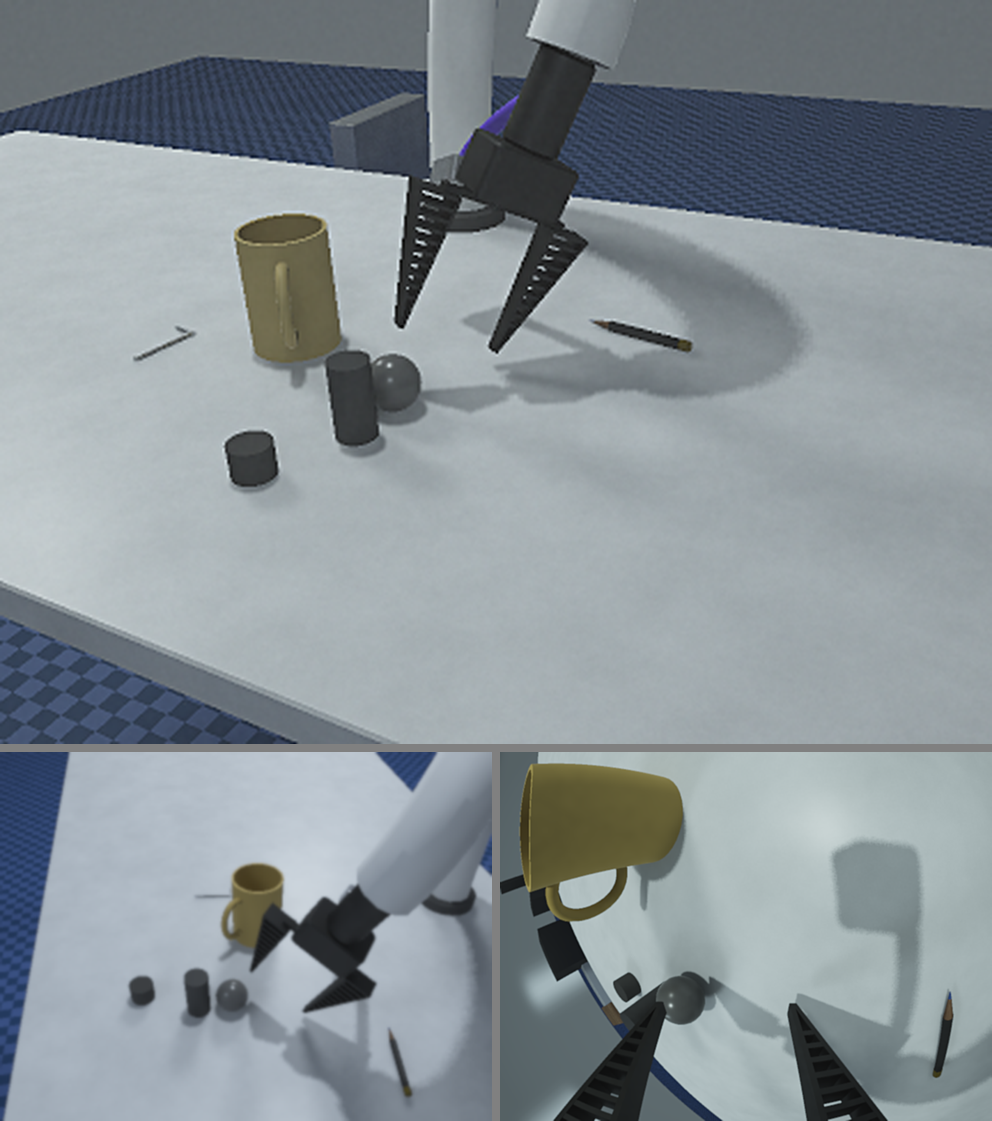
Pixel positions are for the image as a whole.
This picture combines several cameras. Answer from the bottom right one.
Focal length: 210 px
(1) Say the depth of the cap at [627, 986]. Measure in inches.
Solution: 8.8
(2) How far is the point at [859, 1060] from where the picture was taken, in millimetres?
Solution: 133
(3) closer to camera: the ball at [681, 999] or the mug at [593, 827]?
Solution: mug
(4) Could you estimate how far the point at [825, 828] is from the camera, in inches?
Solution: 3.7
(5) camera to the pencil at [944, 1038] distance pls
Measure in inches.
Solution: 3.4
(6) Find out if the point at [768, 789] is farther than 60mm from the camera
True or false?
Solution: True.
